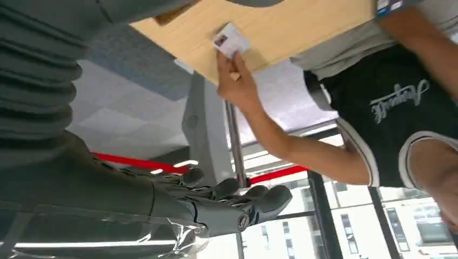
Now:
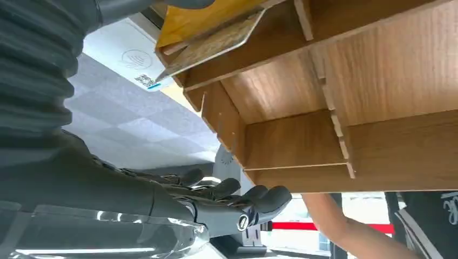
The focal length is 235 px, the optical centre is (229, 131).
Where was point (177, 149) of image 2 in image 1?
[149, 139]
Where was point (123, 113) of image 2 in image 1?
[82, 106]
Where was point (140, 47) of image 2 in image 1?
out of view
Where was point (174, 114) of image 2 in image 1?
[136, 98]
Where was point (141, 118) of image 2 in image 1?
[102, 109]
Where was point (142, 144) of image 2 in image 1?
[111, 140]
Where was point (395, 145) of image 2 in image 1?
out of view
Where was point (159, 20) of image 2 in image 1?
out of view
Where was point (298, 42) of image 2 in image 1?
out of view
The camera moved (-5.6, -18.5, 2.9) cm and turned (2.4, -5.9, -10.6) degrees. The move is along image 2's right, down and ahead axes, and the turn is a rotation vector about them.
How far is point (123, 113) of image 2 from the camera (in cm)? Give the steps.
In image 1: (82, 106)
Lens distortion: small
With the camera's turn undone = (82, 106) rotated by (-2.4, 5.9, 10.6) degrees = (120, 94)
Disparity in y = 94 - 113 = -19 px
Pixels from centre = 94 - 131 = -37 px
Depth = (focal length * move down - pixels from centre * move ahead) / disparity = (235 * (-18.5) - (-37) * 2.9) / (-19) = (-4347.5 - (-107.3)) / (-19) = -4240.2 / (-19) = 223.2 cm
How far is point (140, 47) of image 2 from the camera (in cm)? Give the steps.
In image 1: out of view, so can't triangulate
Depth by eye ~ 22.1 cm
